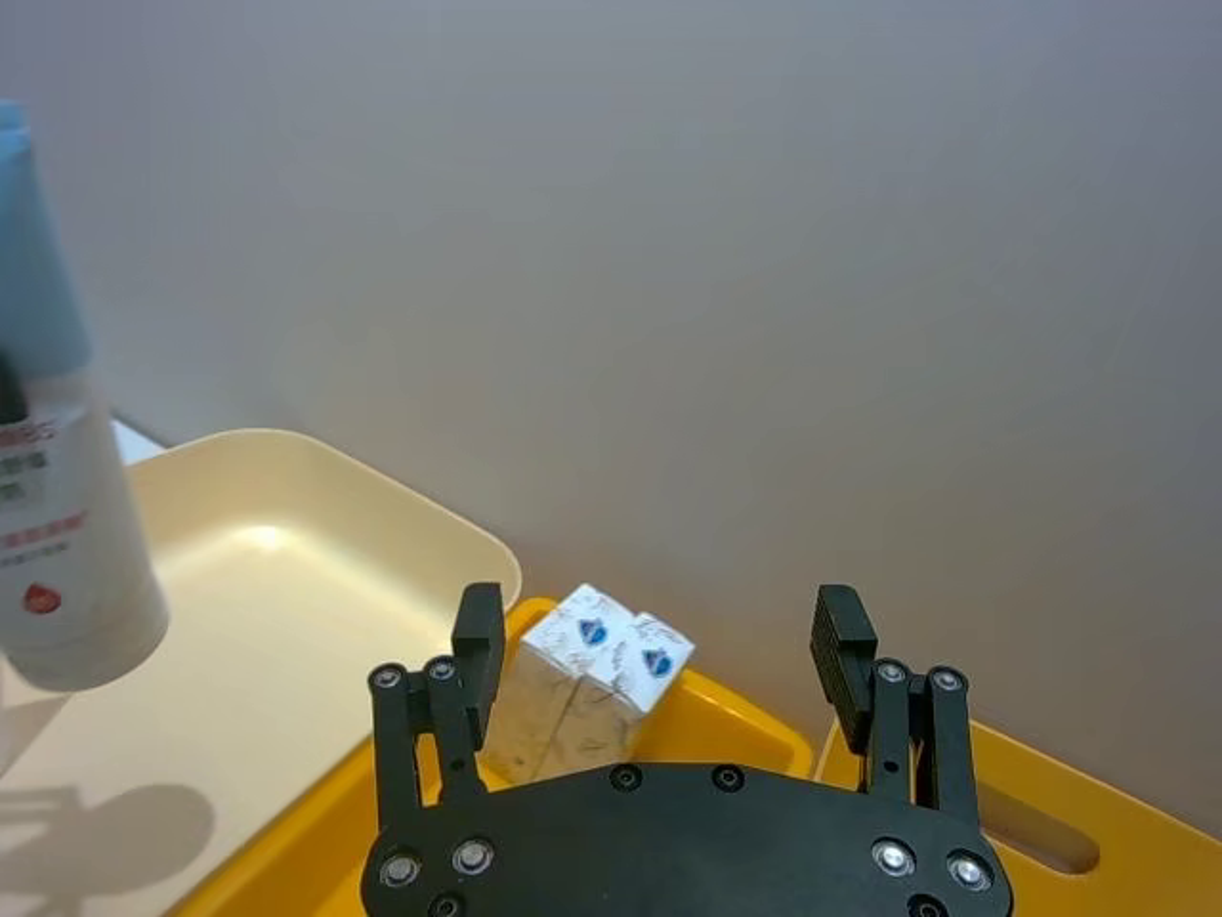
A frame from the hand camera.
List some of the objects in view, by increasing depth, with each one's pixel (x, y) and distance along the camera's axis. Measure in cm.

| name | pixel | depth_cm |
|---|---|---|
| yellow plastic tray | [310, 860] | 30.7 |
| small white box | [600, 725] | 36.1 |
| small white box | [552, 656] | 36.2 |
| yellow plastic tray | [1070, 843] | 36.7 |
| cream plastic tray | [289, 566] | 51.9 |

